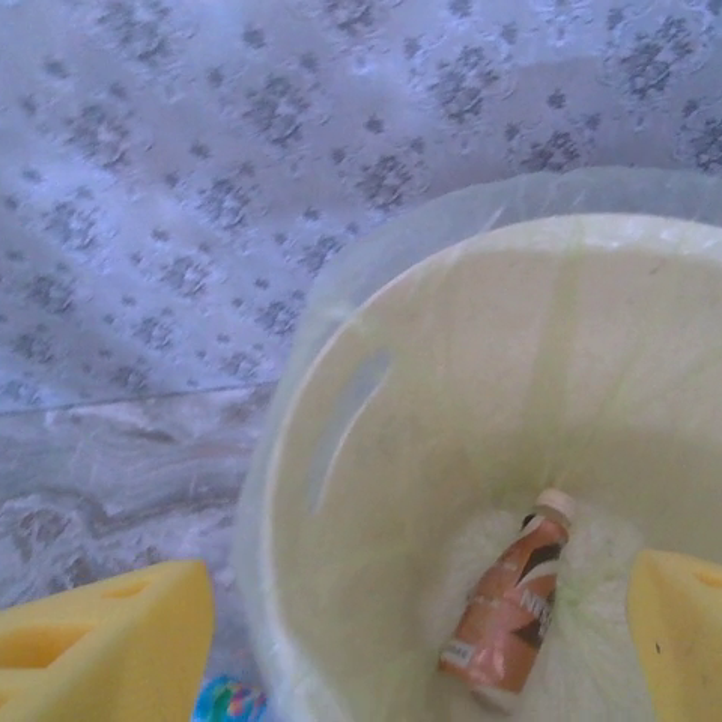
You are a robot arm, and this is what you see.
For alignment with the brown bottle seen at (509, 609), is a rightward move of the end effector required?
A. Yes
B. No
A. Yes
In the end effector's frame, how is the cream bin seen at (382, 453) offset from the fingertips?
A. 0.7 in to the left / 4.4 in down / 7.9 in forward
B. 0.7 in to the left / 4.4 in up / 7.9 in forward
A. 0.7 in to the left / 4.4 in down / 7.9 in forward
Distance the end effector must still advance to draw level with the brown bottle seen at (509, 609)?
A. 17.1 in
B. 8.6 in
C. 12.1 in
B. 8.6 in
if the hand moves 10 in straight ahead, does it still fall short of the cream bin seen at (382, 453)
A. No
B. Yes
A. No
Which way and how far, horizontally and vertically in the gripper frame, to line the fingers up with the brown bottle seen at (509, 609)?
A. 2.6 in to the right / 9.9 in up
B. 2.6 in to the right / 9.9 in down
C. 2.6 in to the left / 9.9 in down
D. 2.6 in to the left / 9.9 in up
B. 2.6 in to the right / 9.9 in down
